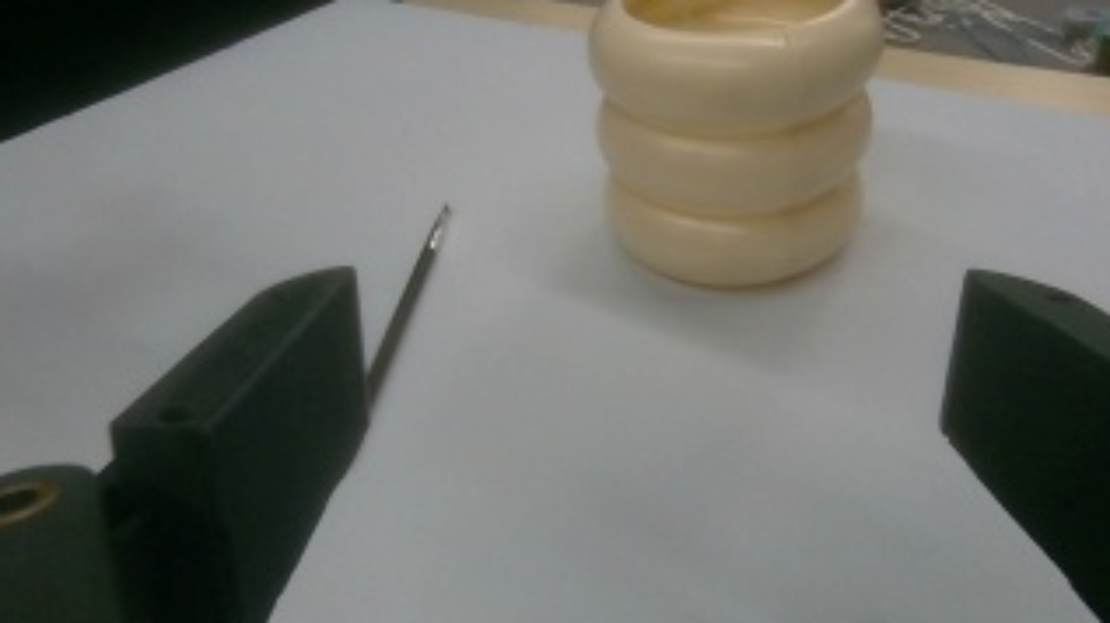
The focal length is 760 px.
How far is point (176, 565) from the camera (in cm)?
6.6
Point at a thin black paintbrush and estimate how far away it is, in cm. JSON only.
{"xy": [411, 299], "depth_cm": 30.8}
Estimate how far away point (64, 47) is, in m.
0.73
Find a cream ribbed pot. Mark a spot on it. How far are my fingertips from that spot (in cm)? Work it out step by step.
Where the fingertips would meet: at (643, 299), depth ≈ 11.2 cm
Cream ribbed pot: at (737, 113), depth ≈ 24.3 cm
Ahead = object depth − fingertip depth = 24.3 − 11.2 = 13.1 cm
Right of the fingertips ≈ 4.0 cm
Down from the fingertips ≈ -5.2 cm
Distance = √(ahead² + right² + down²) = √(13.1² + 4.0² + (-5.2)²) = 14.7 cm
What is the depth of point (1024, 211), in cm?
32.0
